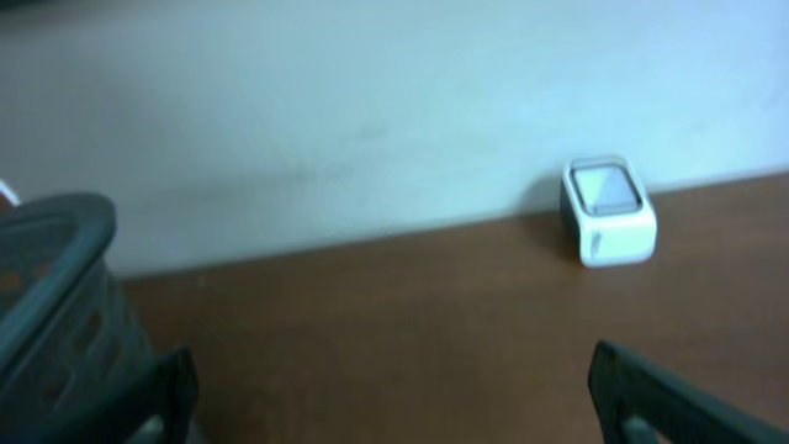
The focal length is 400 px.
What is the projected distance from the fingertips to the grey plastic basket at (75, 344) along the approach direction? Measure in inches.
3.6 in more.
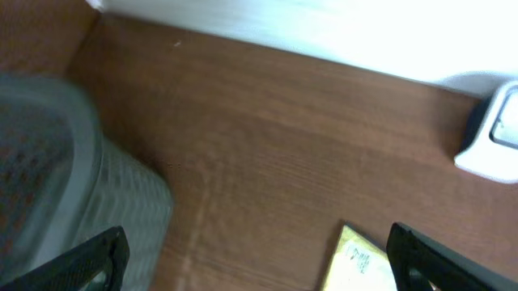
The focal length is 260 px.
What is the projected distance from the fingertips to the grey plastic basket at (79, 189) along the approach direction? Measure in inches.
3.1 in more.
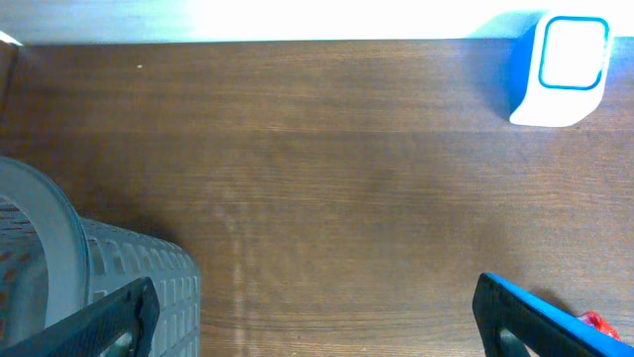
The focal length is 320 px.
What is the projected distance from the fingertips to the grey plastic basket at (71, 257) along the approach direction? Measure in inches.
2.4 in more.
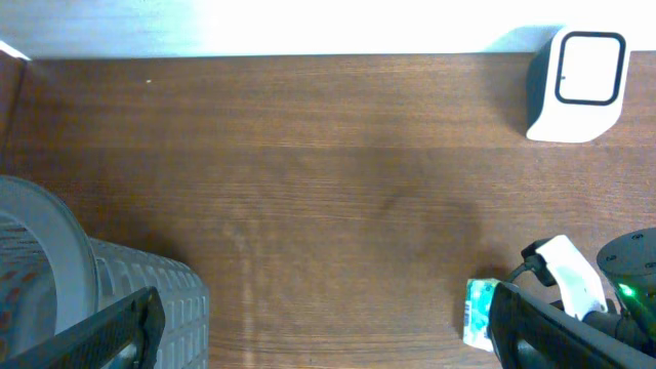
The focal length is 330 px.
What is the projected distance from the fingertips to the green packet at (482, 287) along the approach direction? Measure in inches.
9.2 in more.
